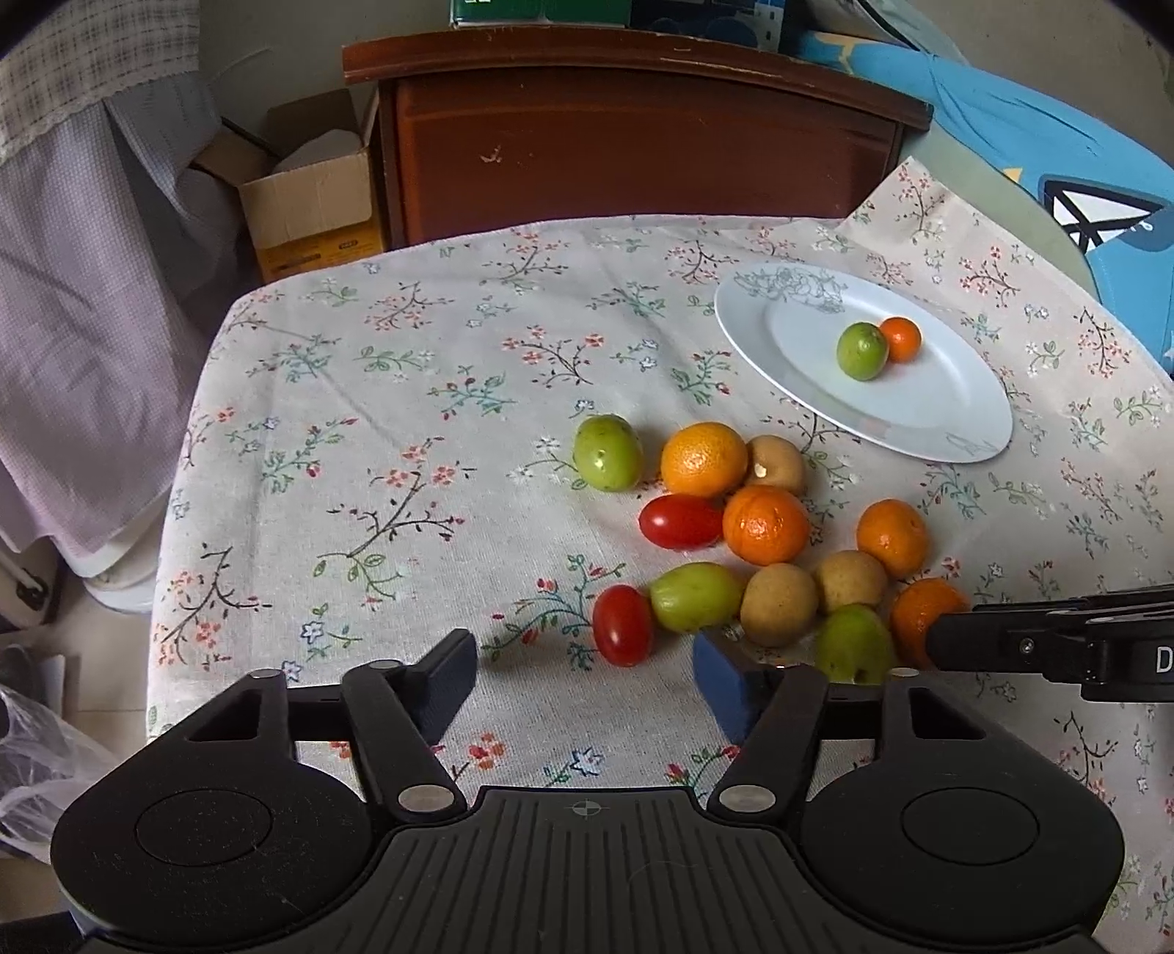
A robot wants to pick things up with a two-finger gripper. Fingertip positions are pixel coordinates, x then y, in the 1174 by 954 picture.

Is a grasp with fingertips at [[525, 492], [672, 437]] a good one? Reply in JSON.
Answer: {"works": true}

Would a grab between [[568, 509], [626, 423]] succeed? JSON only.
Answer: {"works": true}

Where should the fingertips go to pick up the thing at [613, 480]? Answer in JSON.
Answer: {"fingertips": [[547, 506], [654, 428]]}

